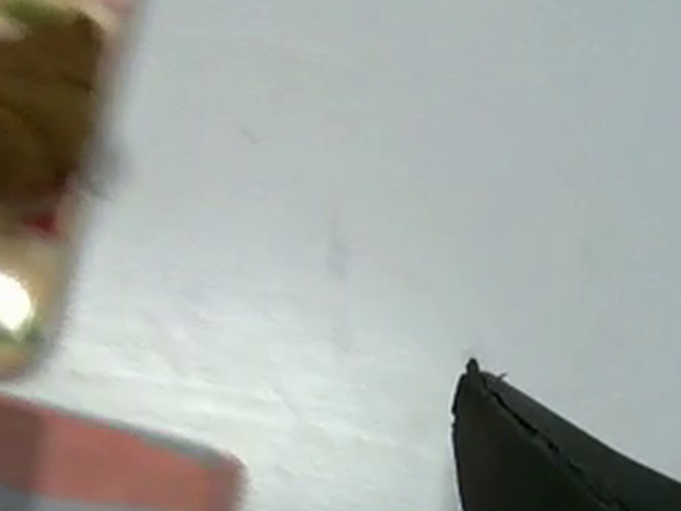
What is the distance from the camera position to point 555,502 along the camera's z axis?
0.107m

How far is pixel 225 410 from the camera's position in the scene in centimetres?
40.6

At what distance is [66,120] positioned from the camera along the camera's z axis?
38.5 centimetres

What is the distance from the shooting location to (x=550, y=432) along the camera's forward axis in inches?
4.66

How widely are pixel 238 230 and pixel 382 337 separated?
0.257 feet

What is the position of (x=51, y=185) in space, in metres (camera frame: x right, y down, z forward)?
(-0.130, -0.031, 0.427)

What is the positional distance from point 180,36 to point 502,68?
0.148 metres

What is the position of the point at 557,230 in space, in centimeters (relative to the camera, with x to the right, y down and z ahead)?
(9.2, -1.0, 43.5)

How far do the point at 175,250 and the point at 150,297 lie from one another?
0.078 feet

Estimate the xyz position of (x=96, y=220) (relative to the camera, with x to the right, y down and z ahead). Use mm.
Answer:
(-109, -15, 426)

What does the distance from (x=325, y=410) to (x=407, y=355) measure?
1.65 inches

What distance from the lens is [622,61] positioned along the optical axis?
458 millimetres

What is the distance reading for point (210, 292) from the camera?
1.377ft

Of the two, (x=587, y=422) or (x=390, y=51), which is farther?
(x=390, y=51)

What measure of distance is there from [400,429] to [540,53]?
18.3 cm

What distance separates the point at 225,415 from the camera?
0.405m

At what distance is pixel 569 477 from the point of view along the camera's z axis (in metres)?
0.103

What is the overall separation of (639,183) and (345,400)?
6.32 inches

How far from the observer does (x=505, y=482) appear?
4.91 inches

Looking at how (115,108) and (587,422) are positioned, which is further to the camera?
(115,108)
